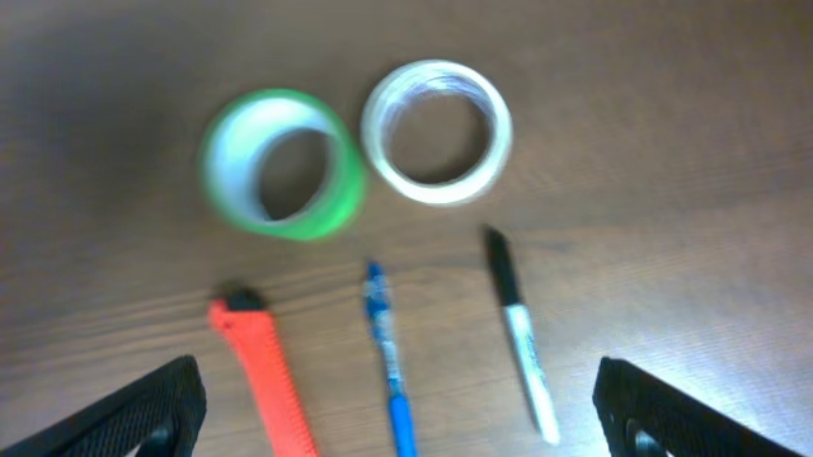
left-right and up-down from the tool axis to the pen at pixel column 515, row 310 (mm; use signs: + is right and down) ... (+70, +86)
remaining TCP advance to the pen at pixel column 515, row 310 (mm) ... 145
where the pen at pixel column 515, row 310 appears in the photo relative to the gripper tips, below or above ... above
